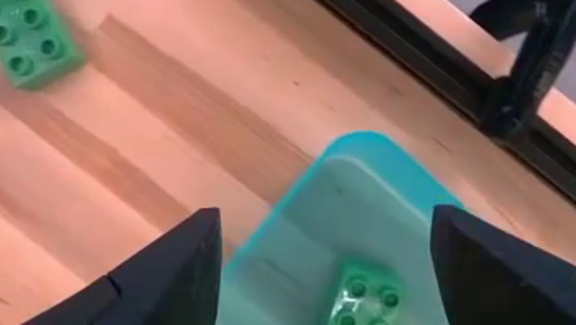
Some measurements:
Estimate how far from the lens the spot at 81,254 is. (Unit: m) About 0.267 m.
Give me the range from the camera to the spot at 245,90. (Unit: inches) About 10.6 in.
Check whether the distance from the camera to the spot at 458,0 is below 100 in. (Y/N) Y.
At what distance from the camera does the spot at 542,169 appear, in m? About 0.265 m.
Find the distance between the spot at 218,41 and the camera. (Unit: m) About 0.268 m.
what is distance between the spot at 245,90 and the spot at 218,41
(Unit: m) About 0.029 m.
